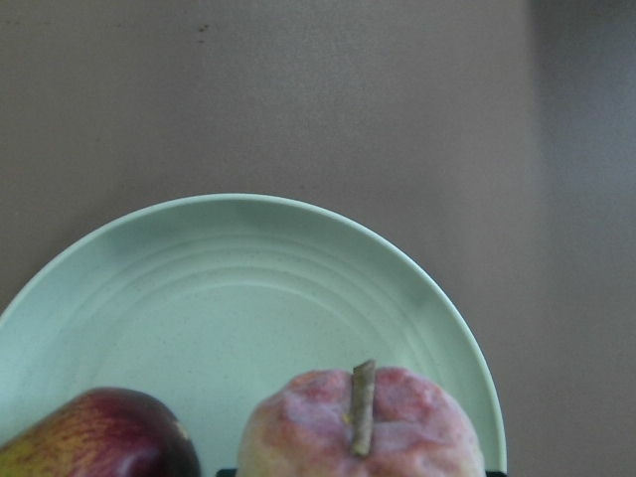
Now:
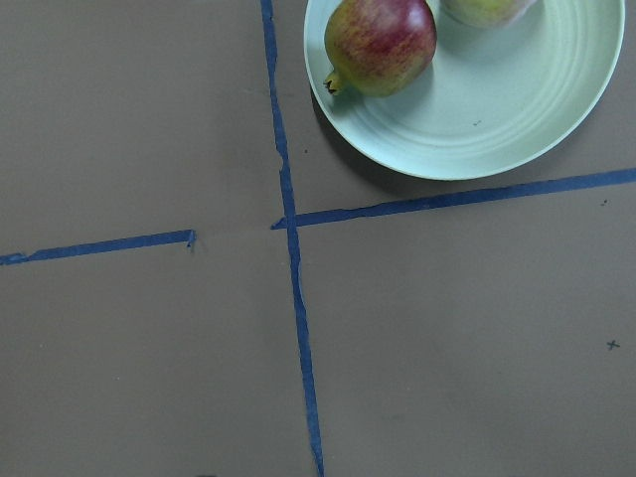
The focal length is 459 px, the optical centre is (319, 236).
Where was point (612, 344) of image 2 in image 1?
out of view
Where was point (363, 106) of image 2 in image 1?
out of view
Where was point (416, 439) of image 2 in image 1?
out of view
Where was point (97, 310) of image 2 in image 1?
out of view
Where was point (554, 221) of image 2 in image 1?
out of view
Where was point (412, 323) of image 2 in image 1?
out of view
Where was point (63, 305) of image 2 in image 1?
out of view
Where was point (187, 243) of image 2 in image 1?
out of view
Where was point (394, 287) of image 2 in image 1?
out of view
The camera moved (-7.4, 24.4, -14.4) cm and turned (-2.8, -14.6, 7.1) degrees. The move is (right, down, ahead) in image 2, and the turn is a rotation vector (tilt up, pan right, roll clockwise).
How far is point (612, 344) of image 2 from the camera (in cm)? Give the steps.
In image 1: out of view, so can't triangulate
Estimated depth ≈ 35.0 cm
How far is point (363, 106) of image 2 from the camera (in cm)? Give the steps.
In image 1: out of view, so can't triangulate
Estimated depth ≈ 37.2 cm
